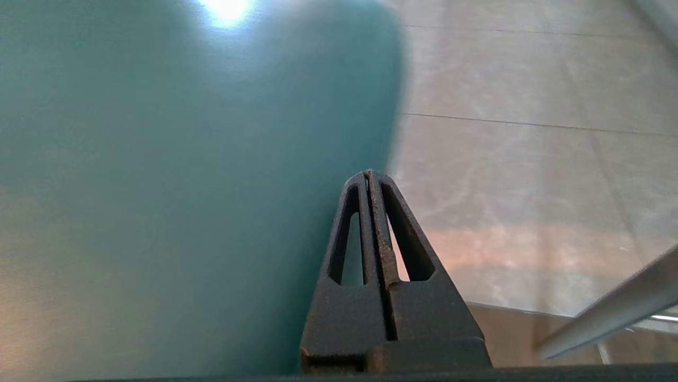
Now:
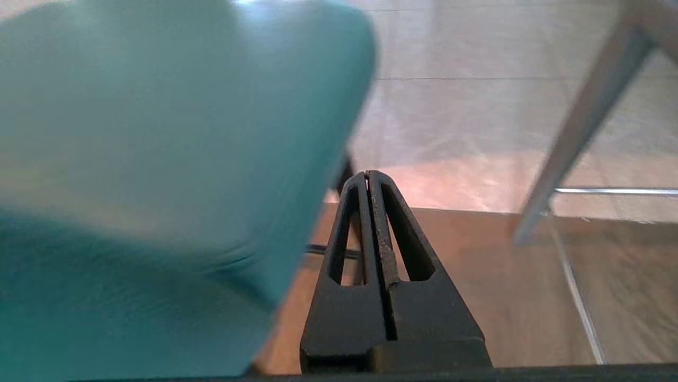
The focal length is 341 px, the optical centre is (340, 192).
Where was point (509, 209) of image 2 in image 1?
[533, 305]
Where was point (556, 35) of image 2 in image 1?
[582, 73]
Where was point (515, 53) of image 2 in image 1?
[536, 92]
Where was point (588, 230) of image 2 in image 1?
[632, 345]
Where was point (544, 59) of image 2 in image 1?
[570, 102]
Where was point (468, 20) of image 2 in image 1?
[483, 45]
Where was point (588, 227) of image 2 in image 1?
[632, 341]
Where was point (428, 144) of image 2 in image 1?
[437, 205]
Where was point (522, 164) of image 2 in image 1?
[548, 241]
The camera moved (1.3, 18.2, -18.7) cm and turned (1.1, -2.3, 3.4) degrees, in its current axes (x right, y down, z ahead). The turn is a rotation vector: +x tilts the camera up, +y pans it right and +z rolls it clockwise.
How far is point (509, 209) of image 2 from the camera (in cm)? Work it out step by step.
In image 1: (533, 305)
Lens distortion: small
Corrected for the turn = (533, 305) rotated by (-1.1, 2.3, -3.4) degrees = (560, 303)
Parallax in y = 303 - 209 = 94 px
Pixels from centre = 303 - 192 = 111 px
Depth = (focal length * move down - pixels from centre * move ahead) / parallax = (341 * 18.2 - 111 * (-18.7)) / 94 = (6206.2 - (-2075.7)) / 94 = 8281.9 / 94 = 88.1 cm
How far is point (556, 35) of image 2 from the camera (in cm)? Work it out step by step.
In image 1: (582, 73)
Lens distortion: small
Corrected for the turn = (582, 73) rotated by (-1.1, 2.3, -3.4) degrees = (594, 62)
Parallax in x = 594 - 556 = 38 px
Pixels from centre = 594 - 340 = 254 px
Depth = (focal length * move right - pixels from centre * move ahead) / parallax = (341 * 1.3 - 254 * (-18.7)) / 38 = (443.3 - (-4749.8)) / 38 = 5193.1 / 38 = 136.7 cm
